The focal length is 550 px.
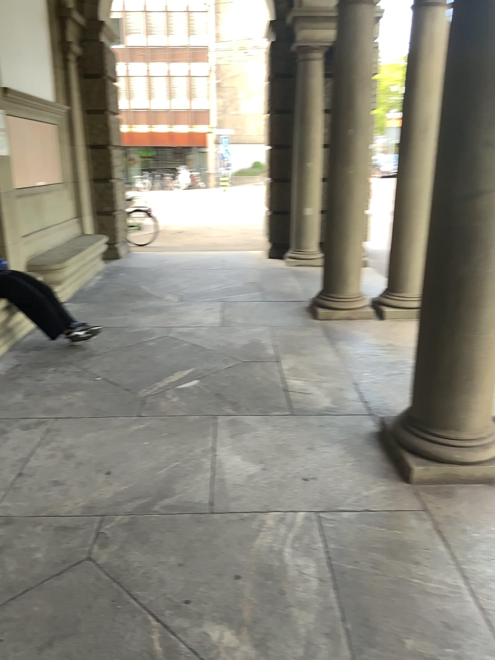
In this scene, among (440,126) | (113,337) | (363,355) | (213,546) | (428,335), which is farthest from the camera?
(113,337)

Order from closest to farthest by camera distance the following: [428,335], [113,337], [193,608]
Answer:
[193,608]
[428,335]
[113,337]

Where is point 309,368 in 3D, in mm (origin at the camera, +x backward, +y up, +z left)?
(-4281, -357, -489)

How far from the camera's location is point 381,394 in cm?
385

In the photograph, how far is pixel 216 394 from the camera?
379cm

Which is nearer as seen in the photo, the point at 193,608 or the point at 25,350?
the point at 193,608

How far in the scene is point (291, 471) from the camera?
9.43 ft

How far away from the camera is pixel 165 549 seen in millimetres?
2287

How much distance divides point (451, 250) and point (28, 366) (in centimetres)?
326

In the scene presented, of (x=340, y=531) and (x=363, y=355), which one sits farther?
(x=363, y=355)

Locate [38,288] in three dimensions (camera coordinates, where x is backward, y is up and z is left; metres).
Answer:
(-4.64, 0.29, 1.75)

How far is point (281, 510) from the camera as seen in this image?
101 inches

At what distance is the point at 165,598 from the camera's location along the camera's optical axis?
2033 millimetres

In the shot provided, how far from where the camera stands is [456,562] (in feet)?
7.34

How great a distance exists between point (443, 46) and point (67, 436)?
9.19 ft

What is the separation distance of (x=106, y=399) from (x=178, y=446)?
2.76ft

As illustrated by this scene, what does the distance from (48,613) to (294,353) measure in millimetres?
2962

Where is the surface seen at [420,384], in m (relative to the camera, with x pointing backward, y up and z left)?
(-2.82, -0.31, -0.89)

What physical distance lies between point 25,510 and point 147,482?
1.87ft

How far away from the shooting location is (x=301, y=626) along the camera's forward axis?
75.6 inches

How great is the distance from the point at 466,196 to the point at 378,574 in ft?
5.47

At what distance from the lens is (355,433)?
3289 mm
